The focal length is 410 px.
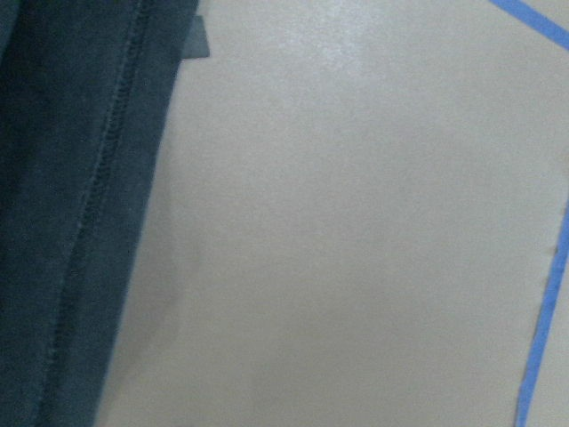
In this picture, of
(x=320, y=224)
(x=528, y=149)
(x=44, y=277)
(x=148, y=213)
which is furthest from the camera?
(x=528, y=149)

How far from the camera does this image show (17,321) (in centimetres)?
13.5

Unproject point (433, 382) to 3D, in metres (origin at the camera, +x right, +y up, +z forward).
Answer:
(0.072, -0.083, 0.201)

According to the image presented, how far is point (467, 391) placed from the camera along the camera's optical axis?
0.681 ft

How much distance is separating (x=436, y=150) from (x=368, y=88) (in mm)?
46

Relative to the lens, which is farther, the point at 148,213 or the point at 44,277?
the point at 148,213

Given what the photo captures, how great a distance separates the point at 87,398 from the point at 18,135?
0.315ft

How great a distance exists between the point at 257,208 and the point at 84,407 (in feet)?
0.320

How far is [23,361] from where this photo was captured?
0.136 metres

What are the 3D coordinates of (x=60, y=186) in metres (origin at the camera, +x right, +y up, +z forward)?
(-0.077, 0.009, 0.141)

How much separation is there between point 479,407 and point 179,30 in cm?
22.7

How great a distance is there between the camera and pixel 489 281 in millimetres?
212

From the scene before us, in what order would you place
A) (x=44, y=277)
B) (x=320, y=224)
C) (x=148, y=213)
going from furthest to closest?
(x=320, y=224) > (x=148, y=213) > (x=44, y=277)

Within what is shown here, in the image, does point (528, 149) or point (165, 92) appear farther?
point (528, 149)

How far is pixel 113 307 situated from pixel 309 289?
79 millimetres

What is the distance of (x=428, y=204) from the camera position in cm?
20.0

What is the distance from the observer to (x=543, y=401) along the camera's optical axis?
0.224 metres

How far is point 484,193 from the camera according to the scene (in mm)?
211

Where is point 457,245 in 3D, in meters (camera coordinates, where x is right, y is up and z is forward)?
(0.086, -0.017, 0.206)

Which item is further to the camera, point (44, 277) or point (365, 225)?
point (365, 225)

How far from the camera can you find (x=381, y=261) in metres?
0.192

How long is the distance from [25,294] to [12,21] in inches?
3.60

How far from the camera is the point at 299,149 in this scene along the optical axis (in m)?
0.179
